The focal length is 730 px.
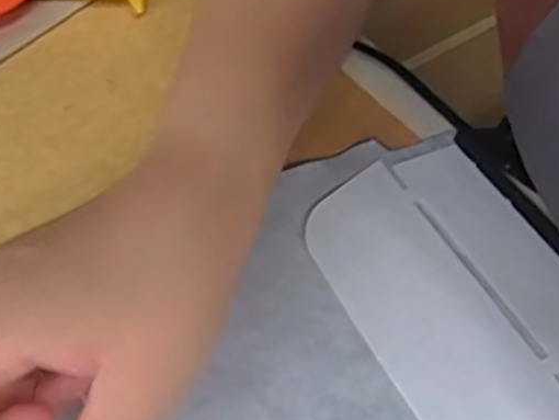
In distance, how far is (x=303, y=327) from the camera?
0.900 feet

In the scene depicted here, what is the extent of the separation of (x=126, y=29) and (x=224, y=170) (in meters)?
0.20

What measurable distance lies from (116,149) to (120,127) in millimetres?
14

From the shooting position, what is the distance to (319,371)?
0.26 m

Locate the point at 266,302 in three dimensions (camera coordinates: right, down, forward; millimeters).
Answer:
(-5, 36, 280)

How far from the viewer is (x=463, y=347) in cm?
27.1

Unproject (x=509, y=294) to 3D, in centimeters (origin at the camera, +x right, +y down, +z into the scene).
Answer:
(8.8, 3.3, 28.7)

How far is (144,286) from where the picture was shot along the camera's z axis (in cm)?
20.7

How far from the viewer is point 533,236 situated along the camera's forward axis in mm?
307

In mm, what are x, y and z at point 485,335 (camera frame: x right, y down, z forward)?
(76, 47, 274)

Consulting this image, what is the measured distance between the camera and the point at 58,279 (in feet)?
0.66

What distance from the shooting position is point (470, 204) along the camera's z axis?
0.32m

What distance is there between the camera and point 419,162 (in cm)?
33.3

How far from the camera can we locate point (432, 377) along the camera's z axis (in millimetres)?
262

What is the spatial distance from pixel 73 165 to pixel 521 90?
19.0cm

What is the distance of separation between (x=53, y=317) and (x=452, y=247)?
0.17 m

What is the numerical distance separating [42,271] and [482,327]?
16.4 cm

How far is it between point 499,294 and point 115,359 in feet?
0.51
